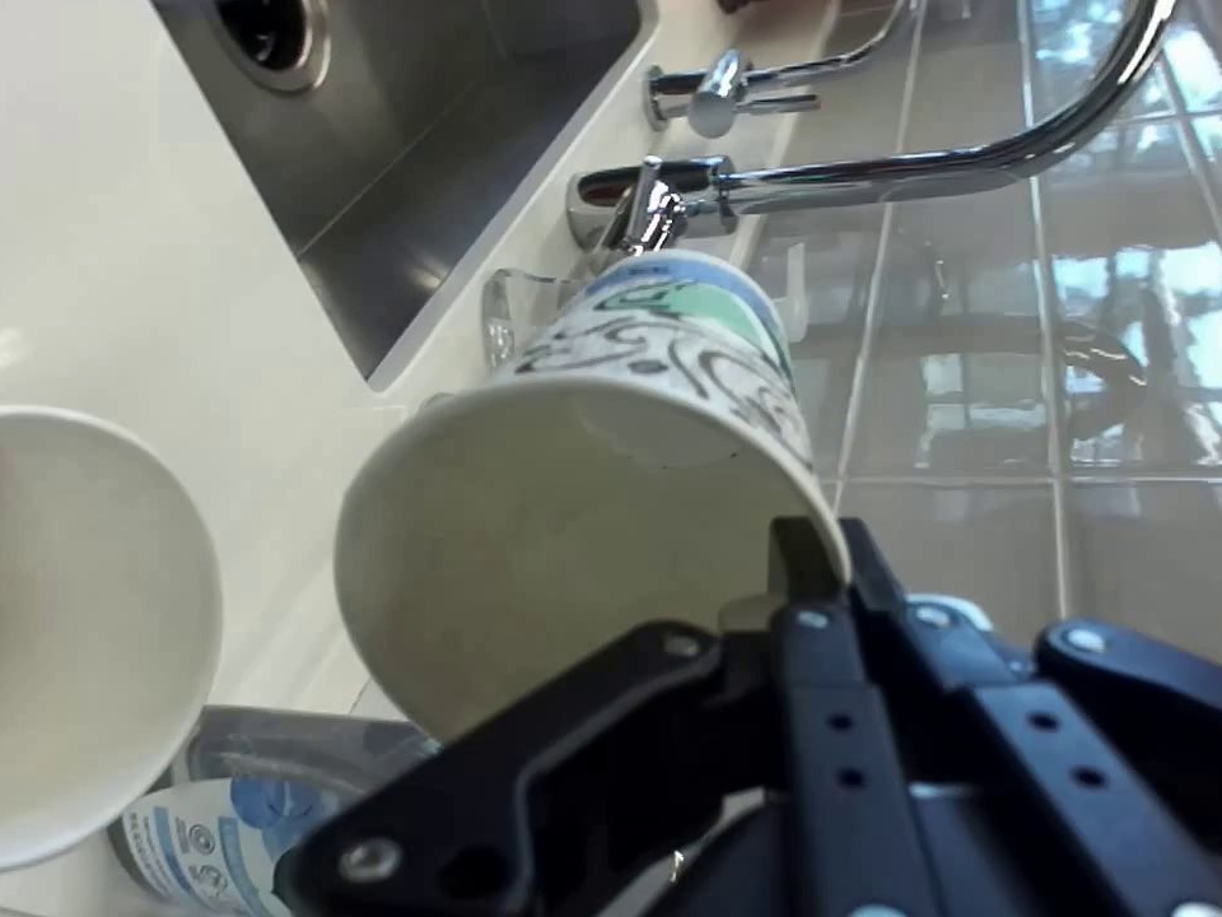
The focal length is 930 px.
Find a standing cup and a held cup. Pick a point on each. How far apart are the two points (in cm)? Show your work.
Standing cup: pixel (75, 636), depth ≈ 22.6 cm
Held cup: pixel (666, 339), depth ≈ 16.2 cm
Difference in the image plane ≈ 15.5 cm
Depth difference = 22.6 − 16.2 = 6.4 cm
Distance = √(difference in the image plane² + depth difference²) = √(15.5² + 6.4²) = 16.8 cm
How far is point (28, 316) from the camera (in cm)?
28.9
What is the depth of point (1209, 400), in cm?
46.5
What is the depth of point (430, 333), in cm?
50.1
